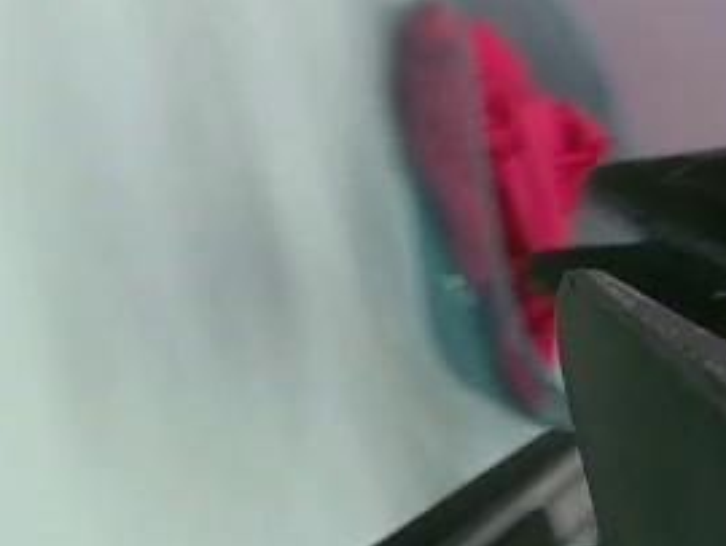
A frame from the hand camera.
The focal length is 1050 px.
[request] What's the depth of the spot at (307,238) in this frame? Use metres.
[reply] 0.587 metres or so.
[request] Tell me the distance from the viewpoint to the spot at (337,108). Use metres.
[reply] The spot at (337,108) sits about 0.652 metres away.
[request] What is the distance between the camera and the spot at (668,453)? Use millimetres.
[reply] 117 millimetres, roughly.
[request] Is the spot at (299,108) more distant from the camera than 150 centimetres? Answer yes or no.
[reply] no
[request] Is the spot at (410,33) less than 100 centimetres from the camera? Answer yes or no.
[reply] yes
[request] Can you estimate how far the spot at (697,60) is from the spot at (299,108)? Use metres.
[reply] It's about 0.399 metres.
